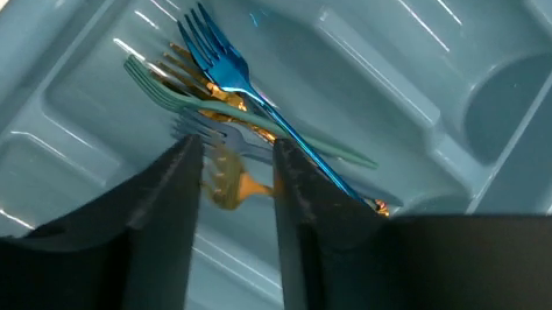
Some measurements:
Give me the fingertip distance to the blue utensil seen at (x=218, y=58). Measure in centimetres. Tell me briefly.
Answer: approx 12.4 centimetres
